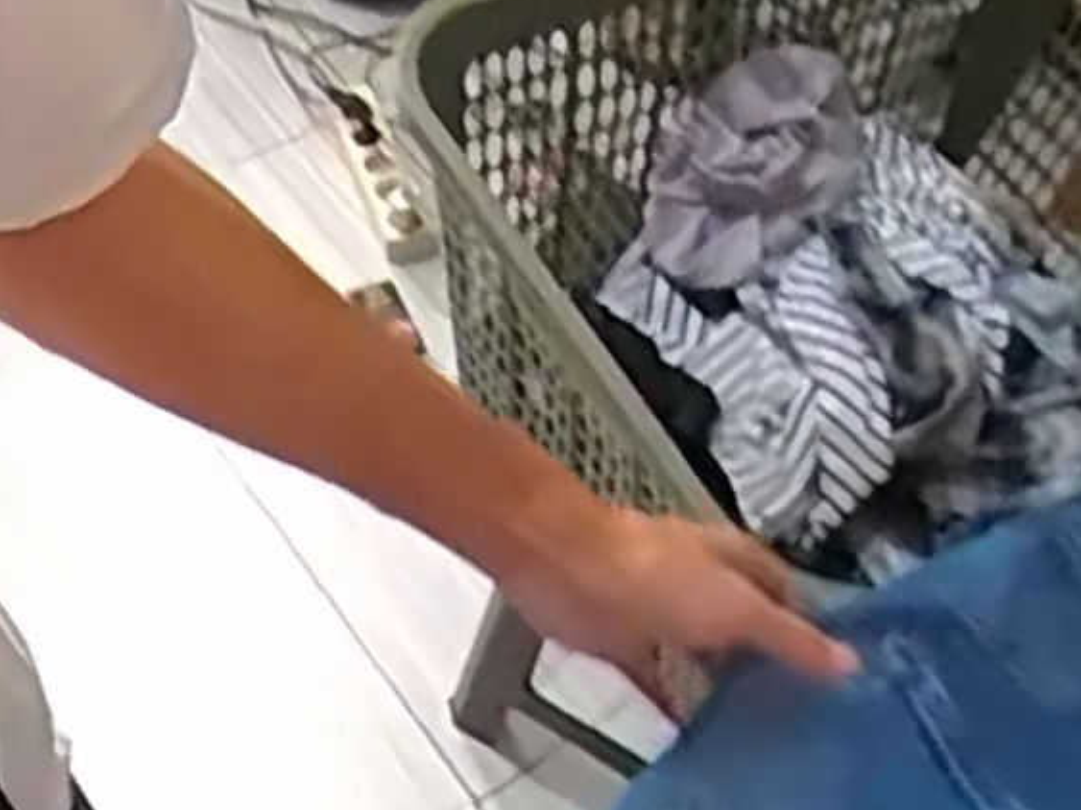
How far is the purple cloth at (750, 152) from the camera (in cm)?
98.6
